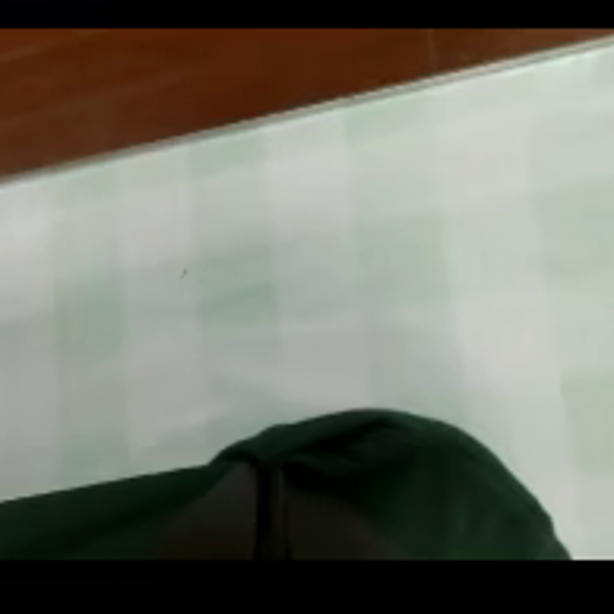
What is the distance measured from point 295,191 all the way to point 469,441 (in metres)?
0.14

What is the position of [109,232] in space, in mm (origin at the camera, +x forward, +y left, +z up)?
(363, 100, 38)

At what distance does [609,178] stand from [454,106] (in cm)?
7.4

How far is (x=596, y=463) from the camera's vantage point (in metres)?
0.29

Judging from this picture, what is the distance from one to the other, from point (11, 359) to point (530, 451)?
0.825 feet

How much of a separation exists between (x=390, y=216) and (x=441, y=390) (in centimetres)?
8.2

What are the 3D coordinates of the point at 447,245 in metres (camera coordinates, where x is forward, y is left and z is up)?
(0.326, -0.062, 0.027)

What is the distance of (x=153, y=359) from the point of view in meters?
0.34

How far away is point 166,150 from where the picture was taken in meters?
0.36

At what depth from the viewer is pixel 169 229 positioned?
35.7 cm

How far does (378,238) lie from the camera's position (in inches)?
13.11

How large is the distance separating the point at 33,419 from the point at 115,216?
0.361 ft

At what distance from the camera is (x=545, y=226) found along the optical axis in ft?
1.05

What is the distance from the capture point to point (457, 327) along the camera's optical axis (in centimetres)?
31.9

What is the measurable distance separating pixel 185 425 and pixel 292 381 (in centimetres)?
5.5

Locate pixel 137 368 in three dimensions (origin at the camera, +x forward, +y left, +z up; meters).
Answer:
(0.346, 0.082, -0.030)

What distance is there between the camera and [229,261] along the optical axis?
1.136 feet

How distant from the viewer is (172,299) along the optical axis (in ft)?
1.14
